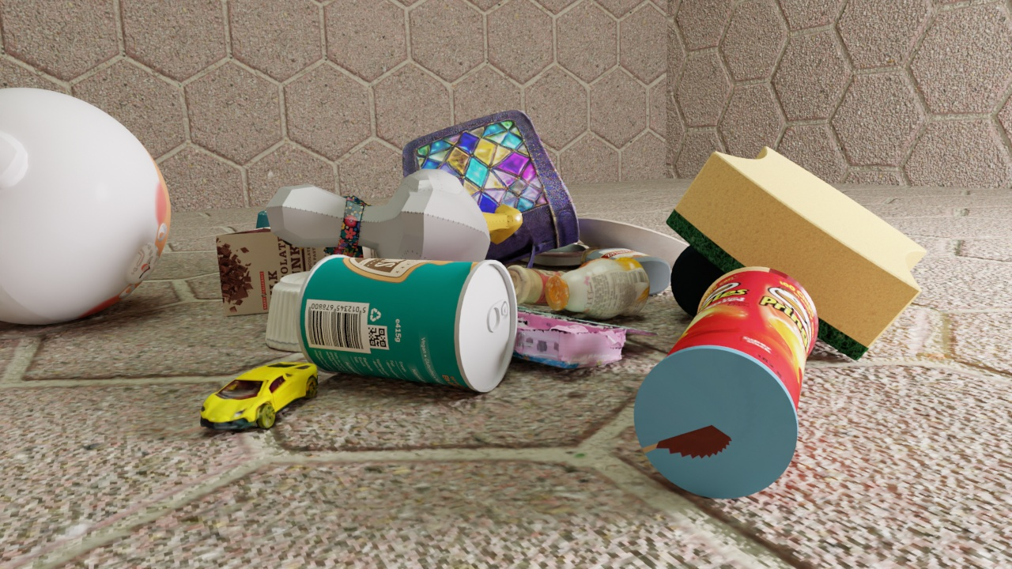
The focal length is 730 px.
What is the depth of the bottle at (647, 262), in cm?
93.2
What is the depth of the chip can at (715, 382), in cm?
46.0
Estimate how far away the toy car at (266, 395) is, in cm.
52.4
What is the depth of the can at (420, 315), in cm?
57.6
